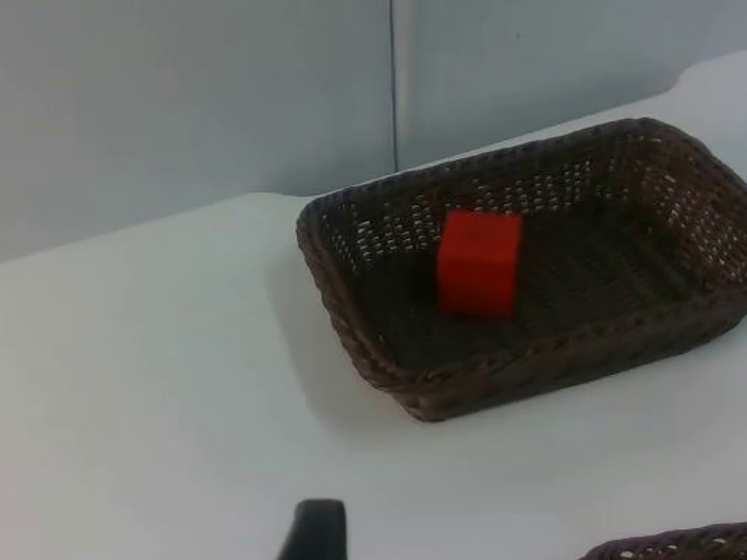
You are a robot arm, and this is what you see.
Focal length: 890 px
| the red cube span across | 50mm |
| range to the red cube | 564mm |
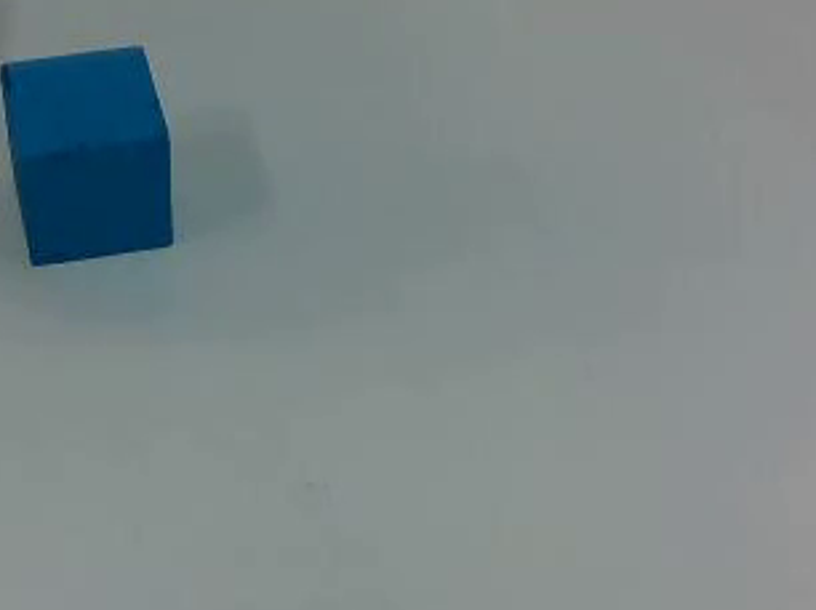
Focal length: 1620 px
| the blue cube span across | 49mm |
| range to the blue cube | 516mm |
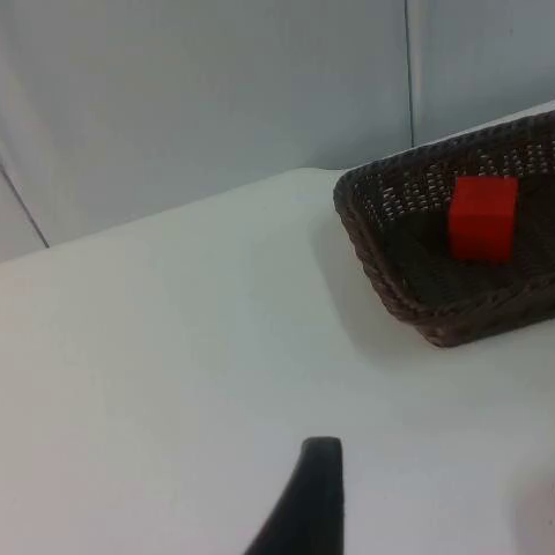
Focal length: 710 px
| range to the red cube | 561mm |
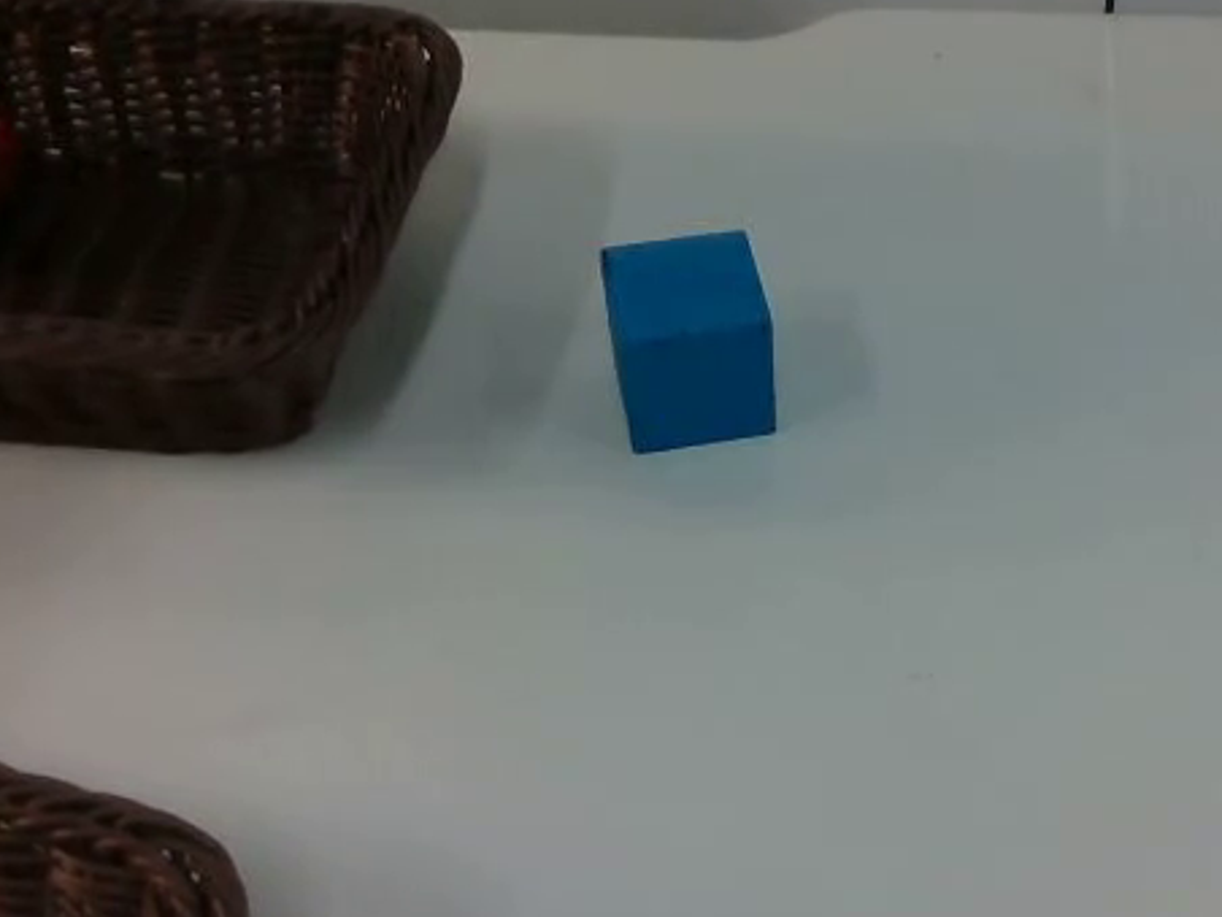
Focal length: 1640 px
| range to the blue cube | 515mm |
